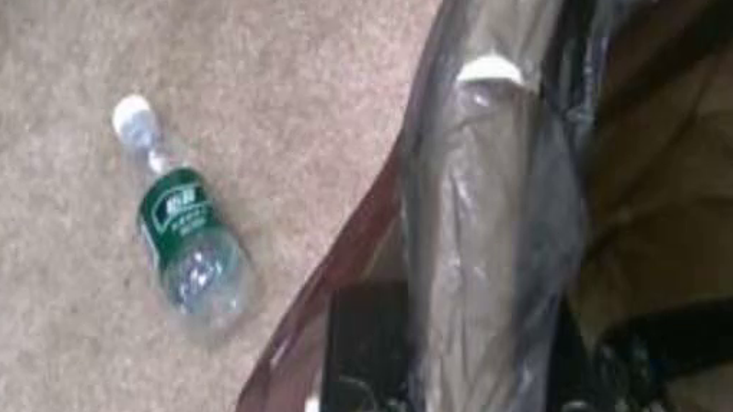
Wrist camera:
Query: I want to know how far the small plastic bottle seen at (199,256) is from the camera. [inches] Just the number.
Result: 21.1
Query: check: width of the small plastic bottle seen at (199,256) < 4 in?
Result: Yes
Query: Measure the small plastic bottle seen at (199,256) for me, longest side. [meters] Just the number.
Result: 0.196
